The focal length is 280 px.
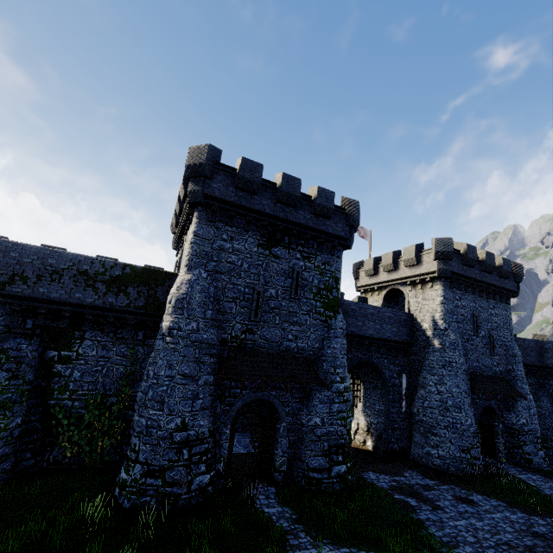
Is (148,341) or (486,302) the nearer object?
(148,341)

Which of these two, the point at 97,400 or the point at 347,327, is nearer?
the point at 97,400

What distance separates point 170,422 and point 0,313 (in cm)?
991

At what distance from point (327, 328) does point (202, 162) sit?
39.3 feet

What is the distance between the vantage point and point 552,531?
12.9 metres

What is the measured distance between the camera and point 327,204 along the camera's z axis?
17.5 metres

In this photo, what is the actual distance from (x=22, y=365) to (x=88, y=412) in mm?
3709

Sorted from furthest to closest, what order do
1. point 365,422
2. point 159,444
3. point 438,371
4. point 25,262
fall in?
point 365,422 → point 438,371 → point 25,262 → point 159,444

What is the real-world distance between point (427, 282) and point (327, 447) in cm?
1613

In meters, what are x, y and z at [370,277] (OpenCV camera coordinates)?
(10.08, 0.14, 29.72)

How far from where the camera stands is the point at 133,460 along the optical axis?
1159 cm

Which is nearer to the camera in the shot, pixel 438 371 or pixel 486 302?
pixel 438 371

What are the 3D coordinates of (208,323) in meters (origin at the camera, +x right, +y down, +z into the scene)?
(-3.39, 2.36, 13.84)

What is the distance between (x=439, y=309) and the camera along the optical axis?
882 inches

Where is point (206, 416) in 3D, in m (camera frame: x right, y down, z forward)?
(-3.28, 6.54, 12.88)

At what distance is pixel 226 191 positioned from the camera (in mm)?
15352

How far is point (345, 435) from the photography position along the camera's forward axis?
15602 millimetres

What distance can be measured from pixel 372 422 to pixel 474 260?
635 inches

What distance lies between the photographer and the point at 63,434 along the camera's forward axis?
13.5 meters

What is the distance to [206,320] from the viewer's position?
13.8m

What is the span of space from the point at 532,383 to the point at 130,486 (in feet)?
117

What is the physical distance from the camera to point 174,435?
11.7 metres

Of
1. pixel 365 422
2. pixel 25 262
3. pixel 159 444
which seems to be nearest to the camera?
pixel 159 444
